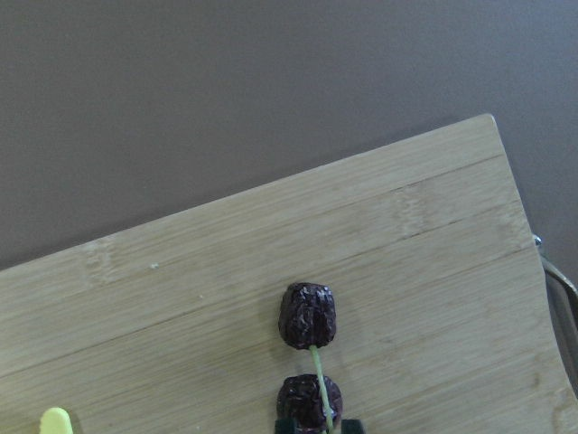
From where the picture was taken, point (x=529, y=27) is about 21.9 cm away.
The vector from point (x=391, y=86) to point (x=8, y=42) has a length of 18.4 cm.
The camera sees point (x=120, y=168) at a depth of 19.8 cm.
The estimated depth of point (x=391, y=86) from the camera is 21.1 cm.
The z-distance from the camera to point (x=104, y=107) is 19.9 cm.
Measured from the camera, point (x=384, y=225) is 20.0 cm away.
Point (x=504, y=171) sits 20.6 cm from the camera.
